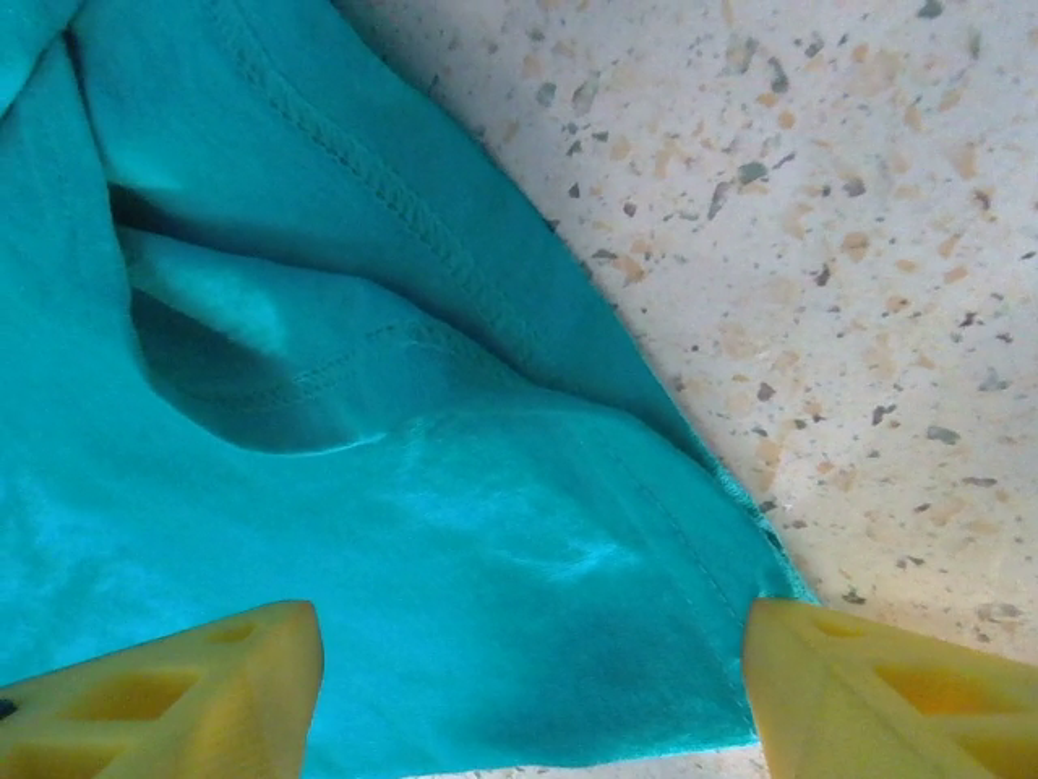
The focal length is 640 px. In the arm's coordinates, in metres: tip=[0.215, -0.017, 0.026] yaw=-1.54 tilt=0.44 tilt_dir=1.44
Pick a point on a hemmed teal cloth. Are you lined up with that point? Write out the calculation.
Hemmed teal cloth: at (315, 369)
Going straight down, the gripper lands at: (573, 565)
Gap right in the picture ≈ -0.047 m
Gap up in the picture ≈ 0.029 m
Picture right, in the arm's axes = (cos(yaw), sin(yaw)) = (cos(-1.54), sin(-1.54)) = (0.031, -1.000)
Picture up, in the arm's axes = (-sin(yaw), cos(yaw)) = (1.000, 0.031)
Move = gap right * picture right + gap up * picture up = -0.047 * (0.031, -1.000) + 0.029 * (1.000, 0.031) = (0.028, 0.048) m
Target = tip + move = (0.215, -0.017) + (0.028, 0.048) = (0.243, 0.031) m
Length of the move = sqrt(0.028^2 + 0.048^2) = 0.056 m
Lined up (within 0.02 m)? 0.056 >= 0.02, so no
